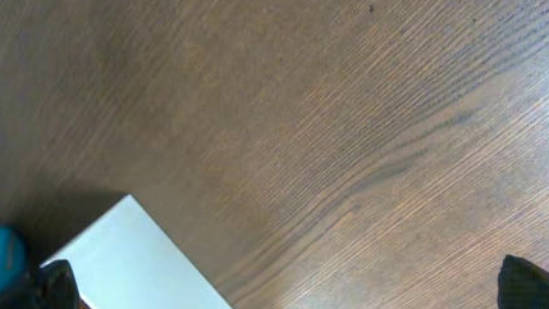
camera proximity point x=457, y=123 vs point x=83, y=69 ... point x=457, y=123
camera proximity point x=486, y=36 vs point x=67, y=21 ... point x=486, y=36
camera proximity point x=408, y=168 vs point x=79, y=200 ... point x=408, y=168
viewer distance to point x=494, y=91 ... 25 cm
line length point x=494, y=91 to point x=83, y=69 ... 28 cm
